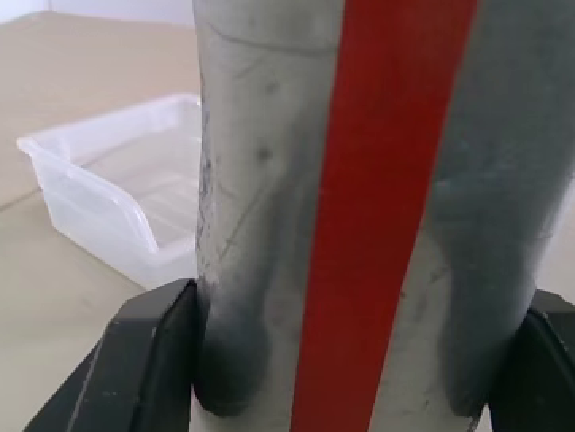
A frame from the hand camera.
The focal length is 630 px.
Prompt: Tell me which of the surface at [313, 13] and the surface at [127, 138] is more distant from the lens.
Response: The surface at [127, 138].

Prompt: how far away is the surface at [429, 356] from the camera in this shot
Response: Roughly 0.073 metres.

Prompt: What's the z-distance of the surface at [377, 199] from the camera?
Response: Roughly 0.062 metres.

